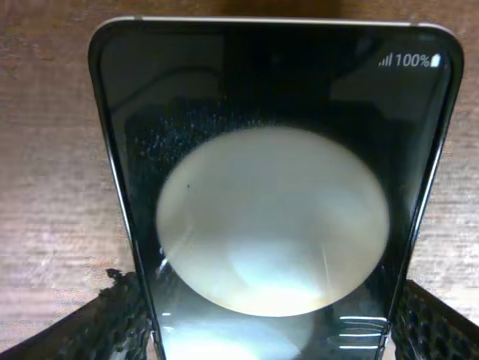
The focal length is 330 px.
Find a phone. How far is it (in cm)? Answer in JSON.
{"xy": [274, 93], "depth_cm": 6.6}
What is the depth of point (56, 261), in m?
0.123
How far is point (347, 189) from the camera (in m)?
0.073
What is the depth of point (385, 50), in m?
0.063
